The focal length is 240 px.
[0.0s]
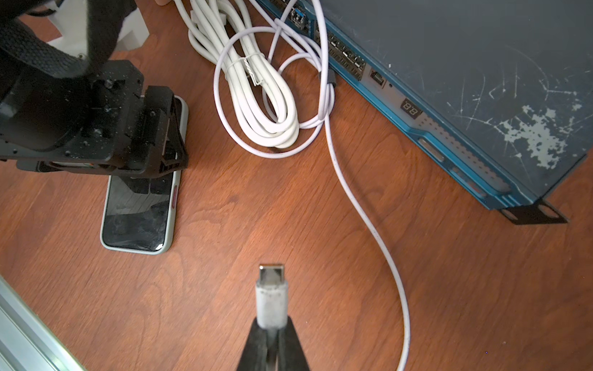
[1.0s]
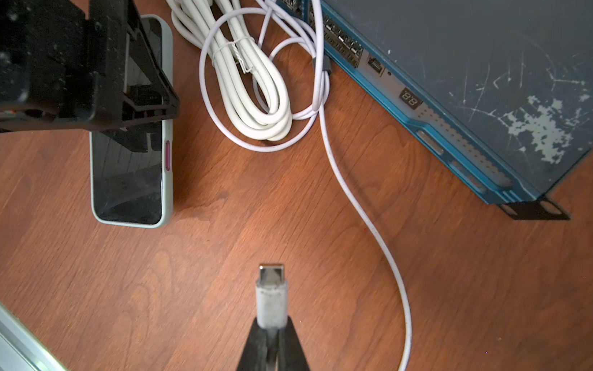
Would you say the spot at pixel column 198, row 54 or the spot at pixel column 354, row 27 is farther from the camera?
The spot at pixel column 198, row 54.
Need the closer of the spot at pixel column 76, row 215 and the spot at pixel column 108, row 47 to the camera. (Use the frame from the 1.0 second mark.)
The spot at pixel column 108, row 47.
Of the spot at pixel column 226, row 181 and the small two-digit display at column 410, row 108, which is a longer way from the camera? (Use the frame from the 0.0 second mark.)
The spot at pixel column 226, row 181.
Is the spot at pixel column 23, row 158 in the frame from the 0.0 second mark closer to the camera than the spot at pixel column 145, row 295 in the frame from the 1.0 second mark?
Yes.
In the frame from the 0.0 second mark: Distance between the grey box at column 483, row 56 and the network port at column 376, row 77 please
7.3 cm.
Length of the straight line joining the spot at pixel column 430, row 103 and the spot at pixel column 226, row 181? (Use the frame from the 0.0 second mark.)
18.2 cm.
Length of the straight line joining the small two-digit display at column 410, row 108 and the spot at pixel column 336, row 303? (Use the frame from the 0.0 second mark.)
16.1 cm.
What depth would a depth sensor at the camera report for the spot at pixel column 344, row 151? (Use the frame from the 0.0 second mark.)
23.2 cm.
